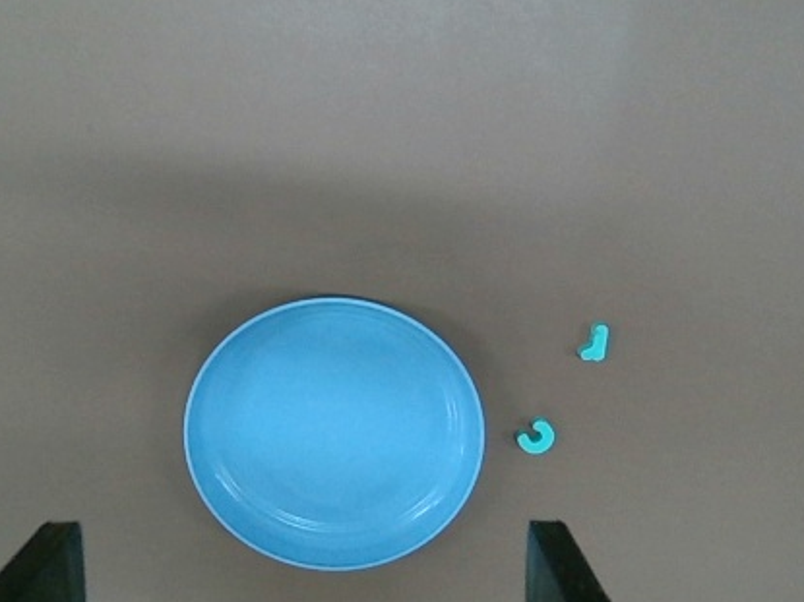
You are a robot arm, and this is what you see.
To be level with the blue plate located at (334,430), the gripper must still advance 0.343 m.
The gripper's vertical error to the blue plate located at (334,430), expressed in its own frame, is 0.089 m down.
